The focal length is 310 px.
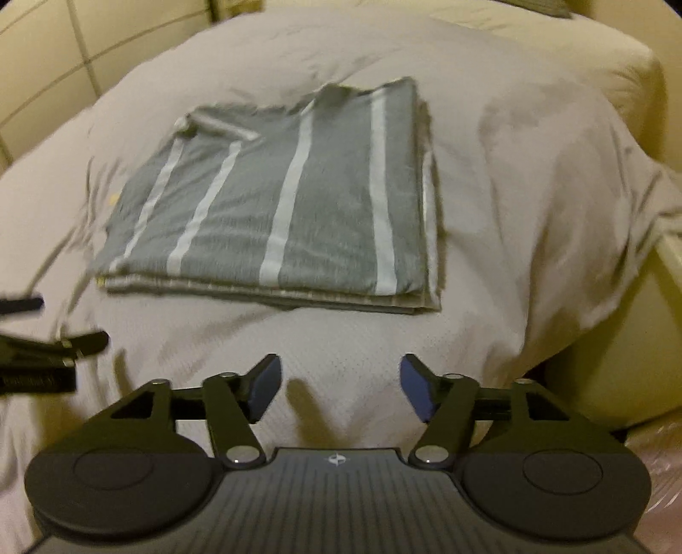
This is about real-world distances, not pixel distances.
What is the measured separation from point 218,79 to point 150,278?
394 millimetres

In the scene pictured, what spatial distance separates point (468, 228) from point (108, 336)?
0.288 metres

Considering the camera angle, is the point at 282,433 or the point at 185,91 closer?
the point at 282,433

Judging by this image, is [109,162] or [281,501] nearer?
[281,501]

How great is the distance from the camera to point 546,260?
23.2 centimetres

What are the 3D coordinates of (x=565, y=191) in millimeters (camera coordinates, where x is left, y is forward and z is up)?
(-228, 242, 97)

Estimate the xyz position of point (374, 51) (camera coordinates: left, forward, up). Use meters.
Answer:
(-0.068, 0.438, 0.417)

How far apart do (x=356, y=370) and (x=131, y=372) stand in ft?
0.510

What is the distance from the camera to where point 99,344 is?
179 mm

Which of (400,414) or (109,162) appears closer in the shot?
(400,414)

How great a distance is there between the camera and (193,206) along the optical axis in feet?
0.805

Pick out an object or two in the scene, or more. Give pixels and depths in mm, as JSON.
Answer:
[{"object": "bed cover", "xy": [533, 192], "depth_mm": 241}]

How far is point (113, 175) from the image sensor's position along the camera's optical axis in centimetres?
35.4

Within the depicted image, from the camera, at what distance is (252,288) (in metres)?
0.216

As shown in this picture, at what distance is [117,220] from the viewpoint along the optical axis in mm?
259

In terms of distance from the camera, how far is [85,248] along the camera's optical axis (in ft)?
0.907

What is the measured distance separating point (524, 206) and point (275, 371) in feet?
0.814

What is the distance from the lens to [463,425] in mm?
64
